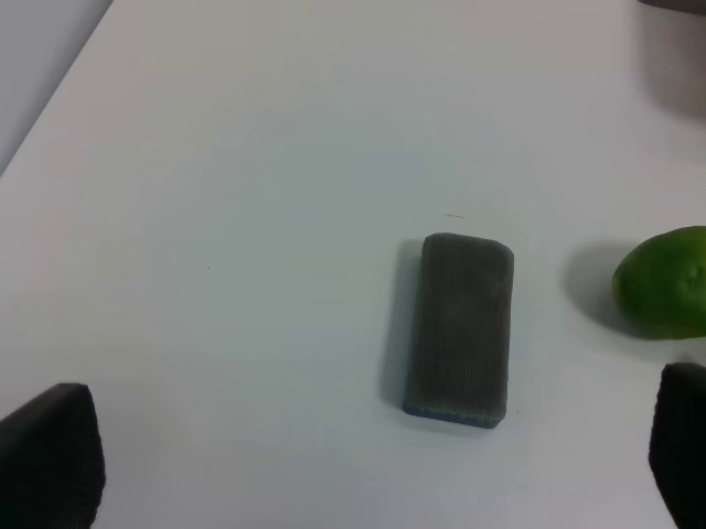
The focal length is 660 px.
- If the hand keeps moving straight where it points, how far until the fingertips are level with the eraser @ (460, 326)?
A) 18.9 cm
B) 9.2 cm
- A
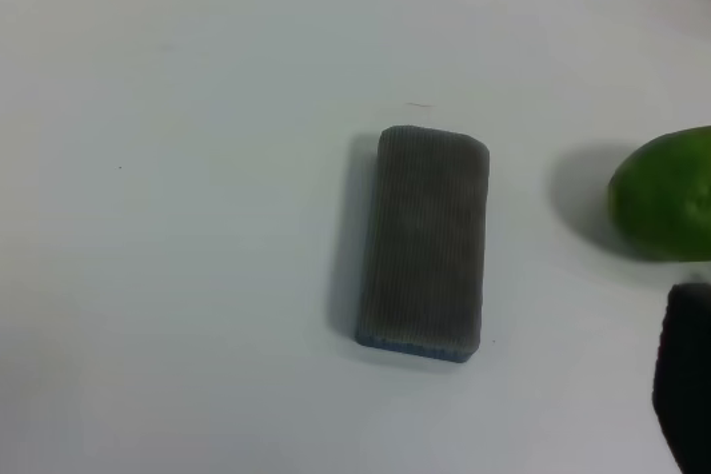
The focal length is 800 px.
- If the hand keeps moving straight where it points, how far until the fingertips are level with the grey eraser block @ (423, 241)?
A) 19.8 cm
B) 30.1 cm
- A
